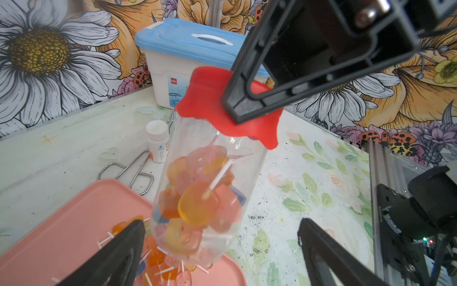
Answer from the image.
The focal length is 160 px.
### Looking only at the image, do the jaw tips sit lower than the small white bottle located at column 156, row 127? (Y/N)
Y.

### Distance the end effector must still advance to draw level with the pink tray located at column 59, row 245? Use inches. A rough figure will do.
3 in.

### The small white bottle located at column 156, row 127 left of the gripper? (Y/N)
Y.

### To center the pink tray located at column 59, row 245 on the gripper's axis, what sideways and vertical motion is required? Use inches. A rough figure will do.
Left 9 in / down 6 in.

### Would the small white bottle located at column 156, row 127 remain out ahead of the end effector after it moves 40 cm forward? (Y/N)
N.

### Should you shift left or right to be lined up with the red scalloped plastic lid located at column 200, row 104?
Left.

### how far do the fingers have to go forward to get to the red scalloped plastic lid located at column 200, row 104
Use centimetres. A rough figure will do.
2 cm.

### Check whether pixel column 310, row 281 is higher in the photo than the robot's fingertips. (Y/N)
N.

